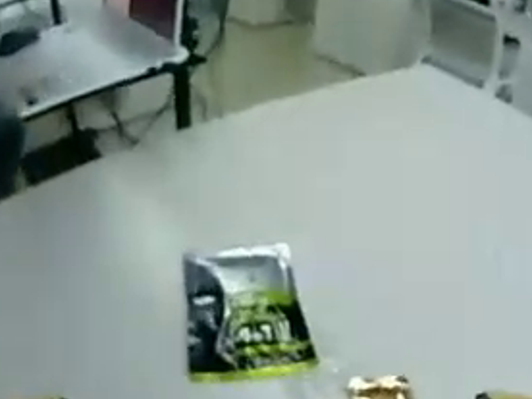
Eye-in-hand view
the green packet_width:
4.5 inches
